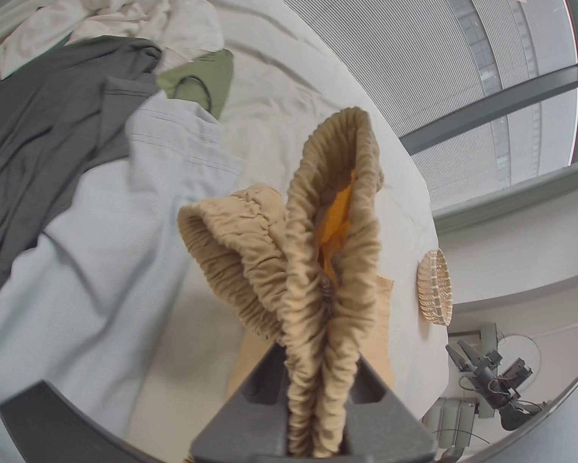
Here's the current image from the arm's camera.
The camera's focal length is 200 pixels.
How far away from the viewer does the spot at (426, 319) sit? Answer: Approx. 21.0 inches
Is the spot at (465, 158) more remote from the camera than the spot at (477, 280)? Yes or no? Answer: No
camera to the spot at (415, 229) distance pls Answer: Approx. 27.9 inches
